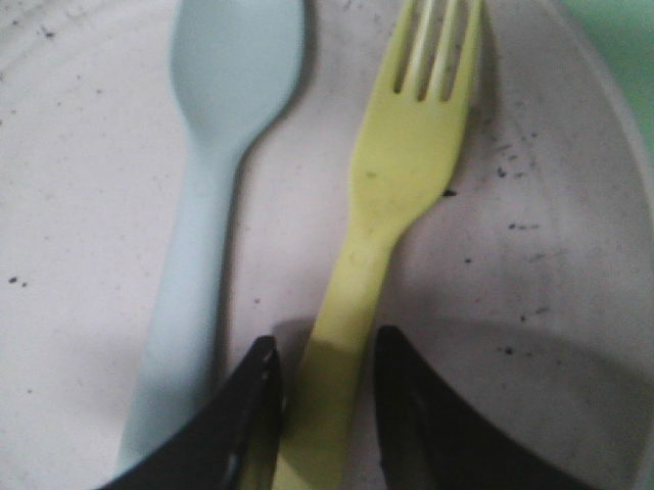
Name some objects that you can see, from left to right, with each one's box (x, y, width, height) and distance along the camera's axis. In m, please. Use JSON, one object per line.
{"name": "speckled white plate", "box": [0, 0, 654, 490], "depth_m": 0.118}
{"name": "light blue spoon", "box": [118, 0, 185, 473], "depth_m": 0.119}
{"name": "yellow fork", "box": [273, 0, 209, 490], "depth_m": 0.114}

